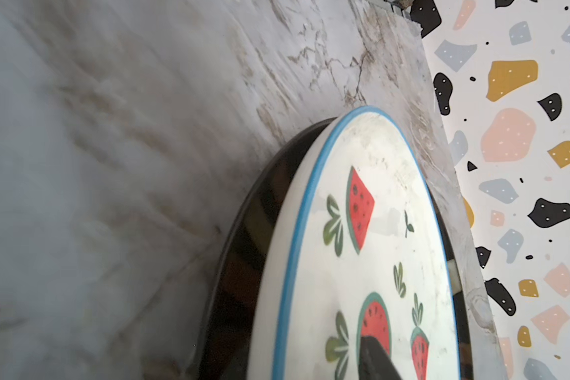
Aligning the TCP with the watermelon plate at (375, 237) requires a shift to the right.
Measured along the approach axis, the fingertips are short of the watermelon plate at (375, 237) by 63 mm.
